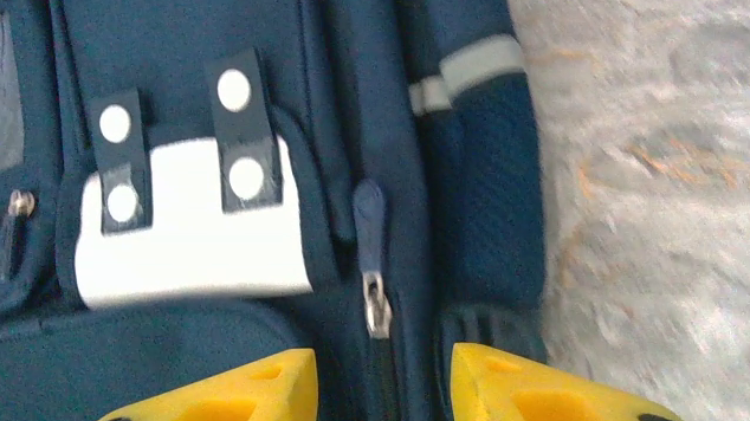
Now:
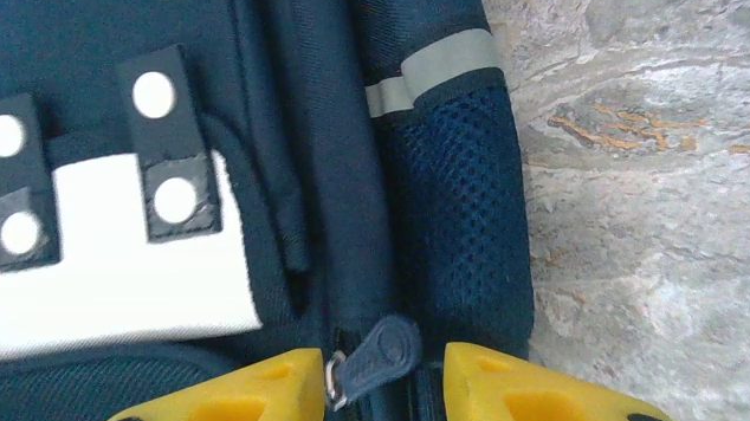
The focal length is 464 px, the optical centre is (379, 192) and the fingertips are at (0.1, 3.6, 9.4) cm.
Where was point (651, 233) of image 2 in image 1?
[705, 260]
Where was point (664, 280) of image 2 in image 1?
[711, 303]
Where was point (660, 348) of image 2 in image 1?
[701, 365]
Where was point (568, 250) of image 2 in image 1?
[624, 266]
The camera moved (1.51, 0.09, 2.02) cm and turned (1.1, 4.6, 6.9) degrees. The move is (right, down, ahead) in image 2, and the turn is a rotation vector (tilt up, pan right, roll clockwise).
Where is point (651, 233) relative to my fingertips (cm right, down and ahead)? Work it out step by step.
In image 1: (705, 260)
Lens distortion: small
With the camera's turn undone = (705, 260) rotated by (-1.1, -4.6, -6.9) degrees = (659, 230)
Parallax in x = 659 - 651 = 8 px, too small to triangulate
Estimated depth ~ 13.4 cm
Right of the camera = (x - centre x) * depth / focal length = (651 - 379) * 13.4 / 464 = 7.9 cm
Down from the camera = (y - centre y) * depth / focal length = (233 - 192) * 13.4 / 464 = 1.2 cm
Offset = (right, down, depth) - fingertips = (7.9, 1.2, 13.4) - (0.1, 3.6, 9.4) = (7.8, -2.4, 4.0) cm
Between the fingers? no
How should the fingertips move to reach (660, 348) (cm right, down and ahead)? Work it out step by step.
In image 1: (701, 365)
Lens distortion: small
With the camera's turn undone = (701, 365) rotated by (-1.1, -4.6, -6.9) degrees = (668, 330)
Parallax in y = 330 - 348 = -18 px
Pixels from centre = 330 - 192 = 138 px
Depth = (focal length * move down - pixels from centre * move ahead) / parallax = (464 * 0.09 - 138 * 2.02) / (-18) = (41.76 - 278.76) / (-18) = -237 / (-18) = 13.2 cm
Right of the camera = (x - centre x) * depth / focal length = (660 - 379) * 13.2 / 464 = 8.0 cm
Down from the camera = (y - centre y) * depth / focal length = (348 - 192) * 13.2 / 464 = 4.4 cm
Offset = (right, down, depth) - fingertips = (8.0, 4.4, 13.2) - (0.1, 3.6, 9.4) = (7.9, 0.8, 3.8) cm
Between the fingers? no
